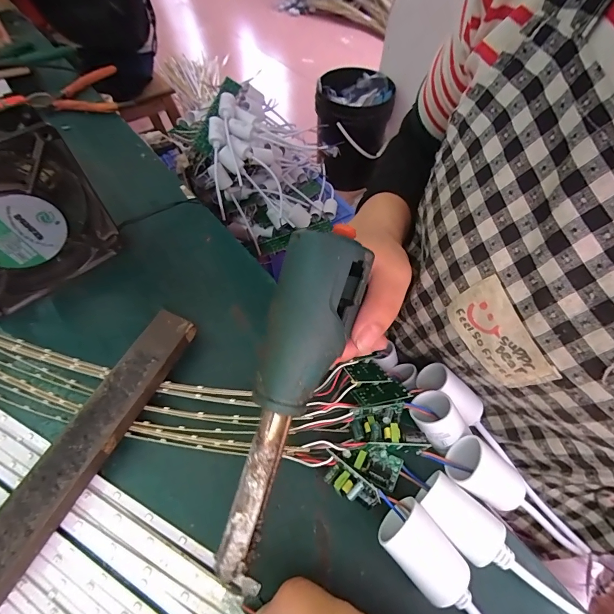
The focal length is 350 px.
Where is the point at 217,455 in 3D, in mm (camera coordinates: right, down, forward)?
(-58, 95, 222)

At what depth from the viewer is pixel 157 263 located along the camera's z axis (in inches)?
12.49

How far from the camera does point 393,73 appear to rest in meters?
1.348

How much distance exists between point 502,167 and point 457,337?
10.0 centimetres

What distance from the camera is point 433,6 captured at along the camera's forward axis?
1187 millimetres

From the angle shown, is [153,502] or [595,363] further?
[153,502]

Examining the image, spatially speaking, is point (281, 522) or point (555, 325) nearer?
point (555, 325)

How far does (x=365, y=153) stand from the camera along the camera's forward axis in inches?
60.60

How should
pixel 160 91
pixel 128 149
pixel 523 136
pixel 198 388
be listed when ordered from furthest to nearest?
pixel 160 91 → pixel 128 149 → pixel 198 388 → pixel 523 136

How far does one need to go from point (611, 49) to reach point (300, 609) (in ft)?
0.926

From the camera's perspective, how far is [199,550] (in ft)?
0.650

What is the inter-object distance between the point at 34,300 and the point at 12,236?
6.4cm

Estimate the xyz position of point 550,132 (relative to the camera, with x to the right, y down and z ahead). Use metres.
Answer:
(0.120, -0.086, 0.172)

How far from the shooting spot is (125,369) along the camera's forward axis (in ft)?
0.772

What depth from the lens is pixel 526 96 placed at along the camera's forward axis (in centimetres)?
17.7

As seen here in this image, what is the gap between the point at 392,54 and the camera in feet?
4.325

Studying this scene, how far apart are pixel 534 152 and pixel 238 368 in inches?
8.88

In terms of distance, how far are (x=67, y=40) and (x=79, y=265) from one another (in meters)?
0.958

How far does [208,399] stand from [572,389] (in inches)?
8.26

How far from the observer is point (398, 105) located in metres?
1.436

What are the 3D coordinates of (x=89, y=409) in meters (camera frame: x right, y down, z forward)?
(-0.138, 0.066, 0.221)

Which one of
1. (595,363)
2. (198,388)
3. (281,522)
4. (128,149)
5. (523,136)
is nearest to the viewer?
(595,363)

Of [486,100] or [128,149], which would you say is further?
[128,149]
